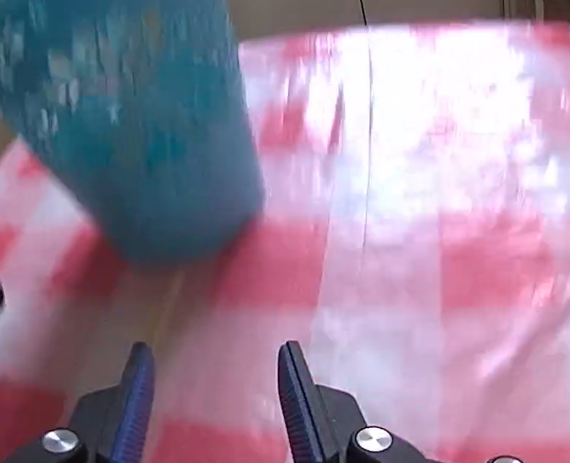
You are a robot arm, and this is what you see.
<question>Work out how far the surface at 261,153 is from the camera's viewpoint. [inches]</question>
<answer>11.2 in</answer>
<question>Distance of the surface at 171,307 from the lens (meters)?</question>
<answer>0.216 m</answer>
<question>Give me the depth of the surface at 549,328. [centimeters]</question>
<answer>16.1 cm</answer>
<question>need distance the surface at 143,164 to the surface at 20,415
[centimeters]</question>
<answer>14.1 cm</answer>
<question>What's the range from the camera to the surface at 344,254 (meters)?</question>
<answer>0.215 m</answer>
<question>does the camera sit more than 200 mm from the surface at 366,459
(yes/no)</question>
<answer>No</answer>
